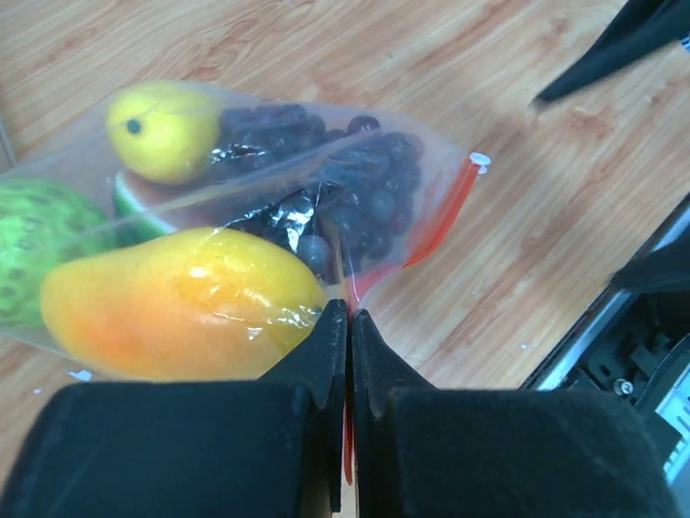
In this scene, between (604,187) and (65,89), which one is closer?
(65,89)

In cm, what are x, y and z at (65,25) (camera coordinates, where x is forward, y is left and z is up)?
(33.5, 23.1, 19.1)

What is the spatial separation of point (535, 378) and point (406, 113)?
0.811 ft

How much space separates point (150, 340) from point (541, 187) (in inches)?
13.49

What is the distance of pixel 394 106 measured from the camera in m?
0.368

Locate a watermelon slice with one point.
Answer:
[140, 205]

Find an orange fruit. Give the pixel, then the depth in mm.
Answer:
(182, 302), 150 mm

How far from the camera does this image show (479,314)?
0.341 metres

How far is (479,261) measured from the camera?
0.351m

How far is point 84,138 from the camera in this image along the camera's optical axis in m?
0.314

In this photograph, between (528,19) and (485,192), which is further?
(528,19)

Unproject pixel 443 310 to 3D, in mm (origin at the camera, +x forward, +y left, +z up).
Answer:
(337, -73, -38)

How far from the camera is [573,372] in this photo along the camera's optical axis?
13.58 inches

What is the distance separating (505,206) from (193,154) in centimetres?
25.8

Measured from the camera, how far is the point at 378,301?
32.9 cm

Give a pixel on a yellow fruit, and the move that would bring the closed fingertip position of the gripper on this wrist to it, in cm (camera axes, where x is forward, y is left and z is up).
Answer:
(162, 130), offset (7.8, 10.2, 9.1)

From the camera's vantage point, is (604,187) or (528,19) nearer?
(604,187)

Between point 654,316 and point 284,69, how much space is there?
377mm

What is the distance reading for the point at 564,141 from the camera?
1.278ft

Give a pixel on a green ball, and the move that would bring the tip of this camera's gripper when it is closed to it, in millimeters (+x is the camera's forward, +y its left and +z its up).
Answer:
(32,248), offset (38, 143, 25)

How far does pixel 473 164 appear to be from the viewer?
36.1cm
